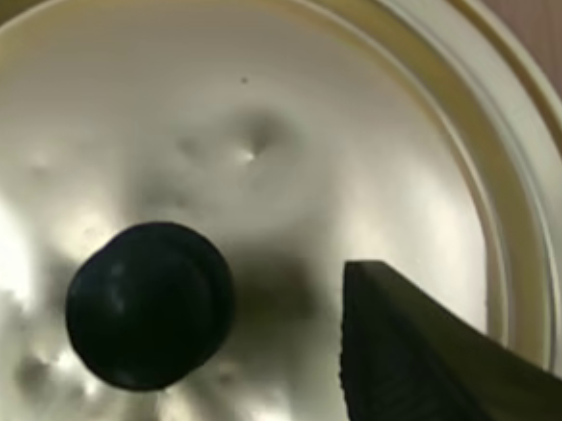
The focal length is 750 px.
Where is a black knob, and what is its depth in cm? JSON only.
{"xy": [151, 300], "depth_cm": 12.7}
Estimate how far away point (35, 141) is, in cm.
15.9
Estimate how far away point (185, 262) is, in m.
0.132
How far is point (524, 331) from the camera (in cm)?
14.1
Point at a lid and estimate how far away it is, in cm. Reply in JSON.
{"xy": [231, 64], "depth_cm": 15.7}
